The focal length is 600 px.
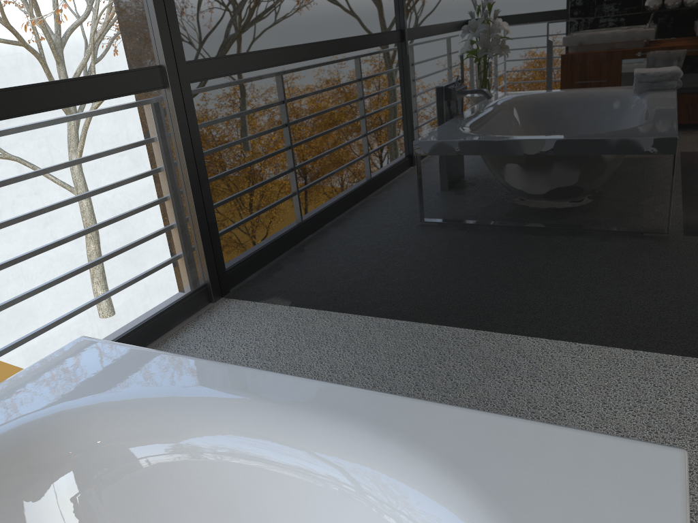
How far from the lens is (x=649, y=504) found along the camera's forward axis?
0.82 metres

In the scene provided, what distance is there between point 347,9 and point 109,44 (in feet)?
58.2

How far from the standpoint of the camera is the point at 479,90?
201 cm

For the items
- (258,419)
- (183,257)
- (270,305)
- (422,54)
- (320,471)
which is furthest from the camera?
(183,257)

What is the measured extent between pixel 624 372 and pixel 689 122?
31.7 inches

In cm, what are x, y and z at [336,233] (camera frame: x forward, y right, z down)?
(247, -5, -9)

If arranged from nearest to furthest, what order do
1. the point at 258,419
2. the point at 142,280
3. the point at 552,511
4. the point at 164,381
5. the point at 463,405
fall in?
the point at 552,511
the point at 258,419
the point at 164,381
the point at 463,405
the point at 142,280

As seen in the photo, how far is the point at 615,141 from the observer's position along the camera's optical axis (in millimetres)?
1883

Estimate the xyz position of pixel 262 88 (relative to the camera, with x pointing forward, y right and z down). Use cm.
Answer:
(238, -34, -66)

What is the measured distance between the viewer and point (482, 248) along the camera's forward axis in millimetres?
2211

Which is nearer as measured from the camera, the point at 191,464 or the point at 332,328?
the point at 191,464

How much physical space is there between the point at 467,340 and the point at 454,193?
556 millimetres

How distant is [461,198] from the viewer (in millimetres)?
2176

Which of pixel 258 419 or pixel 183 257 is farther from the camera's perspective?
pixel 183 257

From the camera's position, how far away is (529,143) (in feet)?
6.57

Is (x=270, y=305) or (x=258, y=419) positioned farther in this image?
(x=270, y=305)

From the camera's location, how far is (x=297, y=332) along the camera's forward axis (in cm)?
248

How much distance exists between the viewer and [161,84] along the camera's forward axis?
8.14ft

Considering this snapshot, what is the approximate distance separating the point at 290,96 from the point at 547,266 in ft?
3.78

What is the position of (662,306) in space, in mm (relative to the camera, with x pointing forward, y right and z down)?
(2003, 1038, 170)

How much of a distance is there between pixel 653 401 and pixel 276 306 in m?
1.56

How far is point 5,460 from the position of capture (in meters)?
1.11

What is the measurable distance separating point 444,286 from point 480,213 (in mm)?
337
